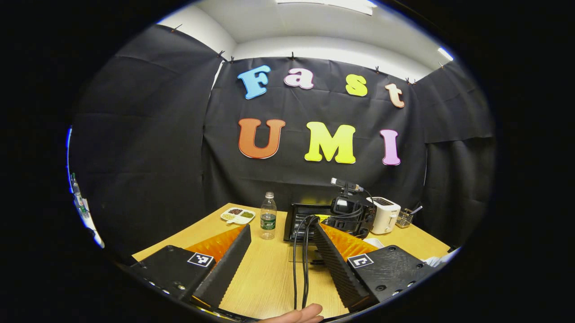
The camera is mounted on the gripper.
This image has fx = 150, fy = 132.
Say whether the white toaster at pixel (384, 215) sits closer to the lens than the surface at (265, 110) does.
yes
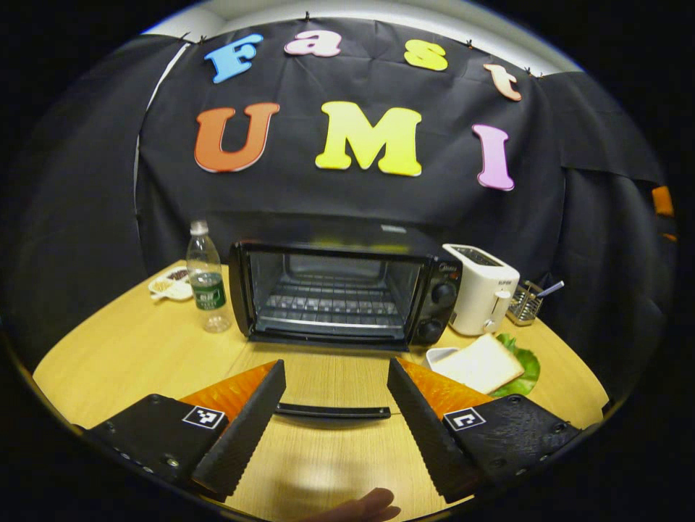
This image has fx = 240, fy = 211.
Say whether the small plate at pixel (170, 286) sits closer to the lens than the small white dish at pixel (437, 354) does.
no
